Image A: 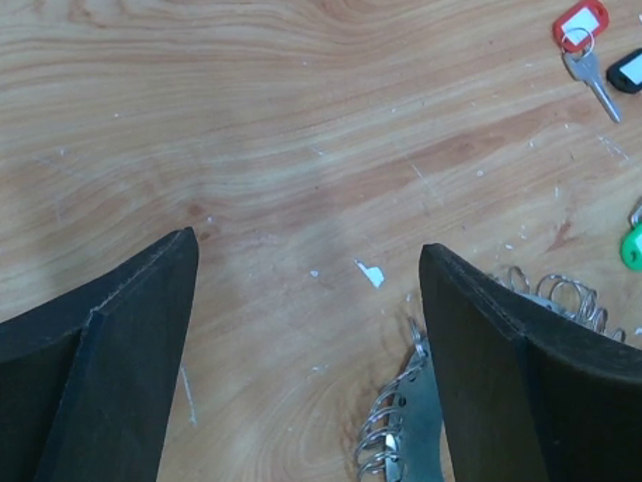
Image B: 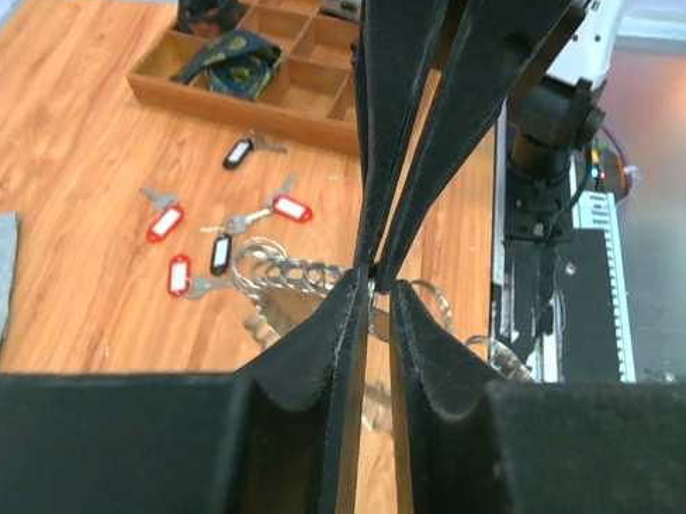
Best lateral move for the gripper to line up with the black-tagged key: left.
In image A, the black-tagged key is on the right.
